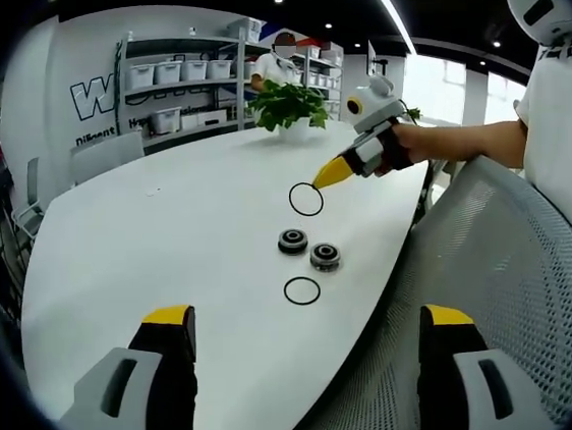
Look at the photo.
Vertical direction in the photo, the green plant seen at [285, 104] to the small metal wheel seen at [324, 257]: down.
the small metal wheel seen at [324, 257] is the destination; in depth from the camera, the green plant seen at [285, 104] goes closer
